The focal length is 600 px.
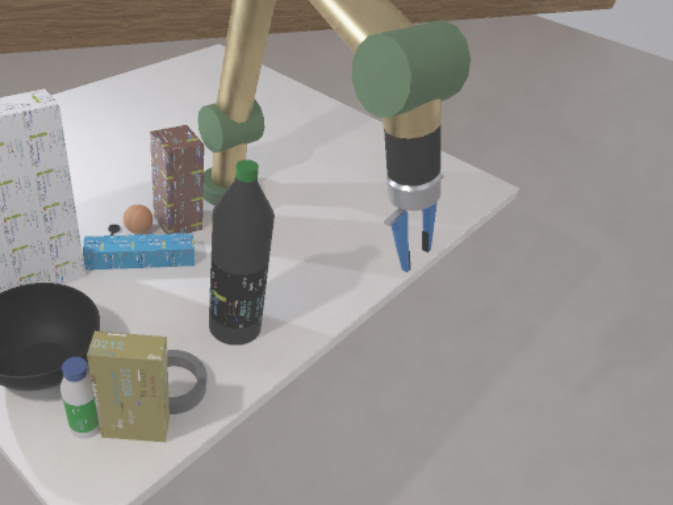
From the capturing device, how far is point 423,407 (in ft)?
5.980

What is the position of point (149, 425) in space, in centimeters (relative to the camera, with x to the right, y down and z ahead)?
(-25.0, 23.2, 77.3)

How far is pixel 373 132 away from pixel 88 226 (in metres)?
0.781

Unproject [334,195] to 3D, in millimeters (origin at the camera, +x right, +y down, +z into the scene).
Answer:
(-6, -124, 1338)

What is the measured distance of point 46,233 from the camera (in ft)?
2.997

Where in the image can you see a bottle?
[79, 399]

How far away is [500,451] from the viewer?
68.85 inches

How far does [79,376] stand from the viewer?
712mm

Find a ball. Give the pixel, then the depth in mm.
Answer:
(137, 218), 1093 mm

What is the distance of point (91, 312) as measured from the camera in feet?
2.880

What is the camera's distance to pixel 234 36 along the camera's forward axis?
40.15 inches

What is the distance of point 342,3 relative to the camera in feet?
2.461

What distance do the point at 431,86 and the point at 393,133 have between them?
7.9 centimetres

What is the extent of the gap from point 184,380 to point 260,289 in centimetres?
18.1

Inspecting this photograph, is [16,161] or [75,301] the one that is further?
[75,301]

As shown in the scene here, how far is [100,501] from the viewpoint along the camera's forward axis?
28.32 inches

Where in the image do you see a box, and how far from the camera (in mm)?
[130,385], 718 mm

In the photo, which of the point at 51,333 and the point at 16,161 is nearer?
the point at 16,161

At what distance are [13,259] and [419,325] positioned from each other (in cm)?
145.0
